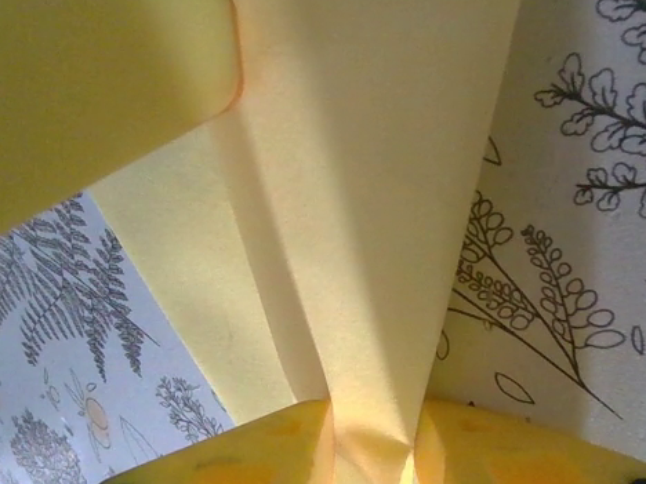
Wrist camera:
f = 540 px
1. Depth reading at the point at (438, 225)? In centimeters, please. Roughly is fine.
8
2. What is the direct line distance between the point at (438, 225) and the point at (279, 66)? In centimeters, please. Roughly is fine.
3
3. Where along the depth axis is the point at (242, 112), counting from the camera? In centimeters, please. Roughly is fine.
9
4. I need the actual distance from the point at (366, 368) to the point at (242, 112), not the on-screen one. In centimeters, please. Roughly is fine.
5
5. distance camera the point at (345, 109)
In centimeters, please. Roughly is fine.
8
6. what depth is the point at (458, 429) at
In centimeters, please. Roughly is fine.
8
